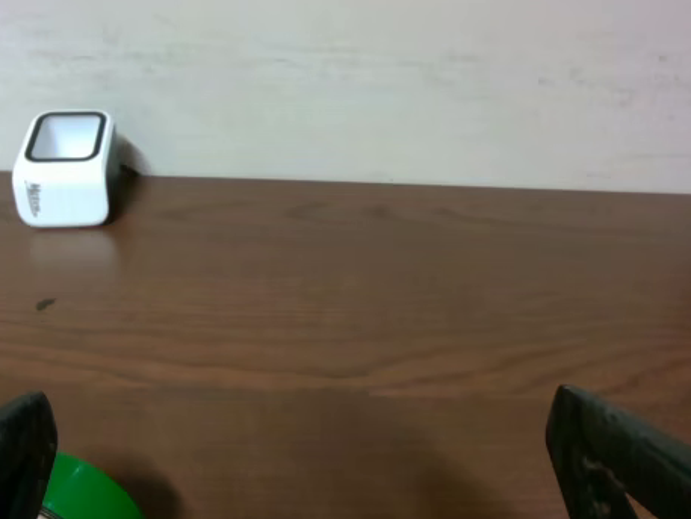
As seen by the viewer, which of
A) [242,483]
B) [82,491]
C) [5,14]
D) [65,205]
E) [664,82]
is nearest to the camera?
[82,491]

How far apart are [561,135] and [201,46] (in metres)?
0.427

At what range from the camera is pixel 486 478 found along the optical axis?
0.281 meters

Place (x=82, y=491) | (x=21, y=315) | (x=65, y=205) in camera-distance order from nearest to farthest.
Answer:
1. (x=82, y=491)
2. (x=21, y=315)
3. (x=65, y=205)

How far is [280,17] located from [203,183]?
8.11 inches

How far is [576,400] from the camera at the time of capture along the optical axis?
0.091 m

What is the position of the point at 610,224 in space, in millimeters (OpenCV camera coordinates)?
(290, -39, 573)

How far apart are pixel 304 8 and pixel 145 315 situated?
0.354 meters

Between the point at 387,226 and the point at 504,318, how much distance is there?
0.543 feet

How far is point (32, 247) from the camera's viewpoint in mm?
430

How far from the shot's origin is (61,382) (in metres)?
0.302

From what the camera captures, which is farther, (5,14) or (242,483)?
(5,14)

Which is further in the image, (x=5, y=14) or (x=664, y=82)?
(x=664, y=82)

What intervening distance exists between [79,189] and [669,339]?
520mm

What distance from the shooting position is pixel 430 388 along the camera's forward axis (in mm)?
335

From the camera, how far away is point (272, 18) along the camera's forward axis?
507mm

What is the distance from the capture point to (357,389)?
32.7 centimetres

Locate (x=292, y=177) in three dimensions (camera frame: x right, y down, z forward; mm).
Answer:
(-67, -101, 604)

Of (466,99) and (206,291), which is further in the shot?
(466,99)

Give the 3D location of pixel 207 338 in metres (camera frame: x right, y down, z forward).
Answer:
(-0.101, 0.058, 0.352)

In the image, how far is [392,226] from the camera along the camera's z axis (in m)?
0.526

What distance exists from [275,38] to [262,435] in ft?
1.354

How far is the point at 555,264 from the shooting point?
0.491 m
